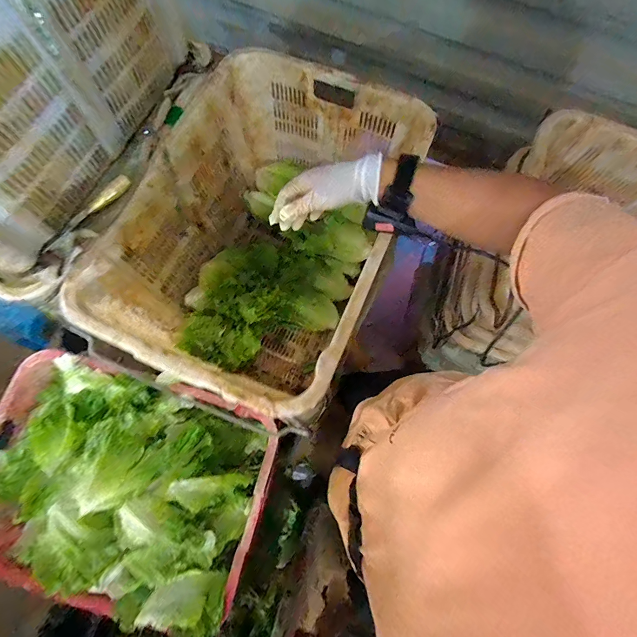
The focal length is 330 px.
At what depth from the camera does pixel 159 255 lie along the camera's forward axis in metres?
0.730

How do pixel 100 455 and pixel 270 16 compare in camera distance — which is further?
pixel 270 16

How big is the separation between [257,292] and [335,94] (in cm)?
46.1

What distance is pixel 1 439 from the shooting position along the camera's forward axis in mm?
802

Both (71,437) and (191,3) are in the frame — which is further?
(191,3)

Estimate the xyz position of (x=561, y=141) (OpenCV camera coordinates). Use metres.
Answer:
(0.527, -0.384, 0.722)

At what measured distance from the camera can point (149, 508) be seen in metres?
0.683

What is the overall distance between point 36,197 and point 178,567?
0.741 metres

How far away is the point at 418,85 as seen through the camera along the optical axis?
895 mm

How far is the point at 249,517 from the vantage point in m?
0.767

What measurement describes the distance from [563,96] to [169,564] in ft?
4.488

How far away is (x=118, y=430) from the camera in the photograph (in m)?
0.738

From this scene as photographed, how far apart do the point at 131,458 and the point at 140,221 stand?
0.489 m

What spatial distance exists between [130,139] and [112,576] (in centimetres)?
84.5

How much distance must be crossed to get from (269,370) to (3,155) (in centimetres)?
61.9

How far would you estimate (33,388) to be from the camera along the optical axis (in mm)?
840

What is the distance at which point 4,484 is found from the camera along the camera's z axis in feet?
2.573

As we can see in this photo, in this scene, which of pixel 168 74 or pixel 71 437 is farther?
pixel 71 437

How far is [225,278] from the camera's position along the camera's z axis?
720 mm

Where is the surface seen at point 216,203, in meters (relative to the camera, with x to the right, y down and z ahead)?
(-0.261, -0.294, 0.854)

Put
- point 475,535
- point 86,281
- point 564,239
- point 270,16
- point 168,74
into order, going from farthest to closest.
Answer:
point 270,16 → point 168,74 → point 86,281 → point 564,239 → point 475,535

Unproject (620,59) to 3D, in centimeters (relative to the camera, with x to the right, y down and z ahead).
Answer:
(61.7, -53.0, 68.1)

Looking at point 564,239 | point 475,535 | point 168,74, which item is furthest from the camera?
point 168,74
